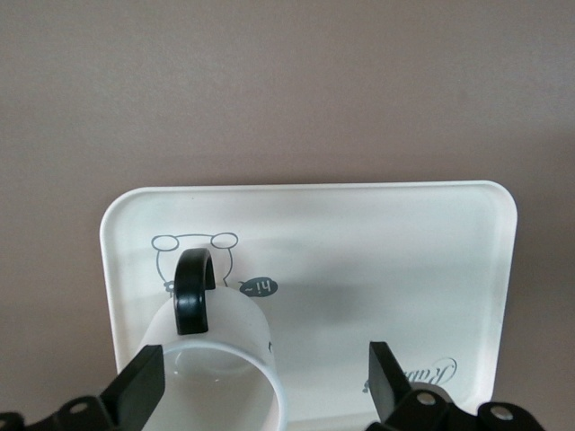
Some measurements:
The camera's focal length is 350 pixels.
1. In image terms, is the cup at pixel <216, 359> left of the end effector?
yes
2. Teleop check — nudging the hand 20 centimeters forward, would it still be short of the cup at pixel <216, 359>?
no
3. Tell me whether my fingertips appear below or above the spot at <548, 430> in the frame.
In the frame, the fingertips are above the spot at <548, 430>.
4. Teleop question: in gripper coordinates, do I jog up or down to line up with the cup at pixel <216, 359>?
You'd move down.
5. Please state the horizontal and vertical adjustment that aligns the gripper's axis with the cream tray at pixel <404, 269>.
Correction is 10.1 centimeters right and 1.2 centimeters up.
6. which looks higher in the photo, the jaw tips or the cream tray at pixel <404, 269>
In the photo, the cream tray at pixel <404, 269> appears higher than the jaw tips.
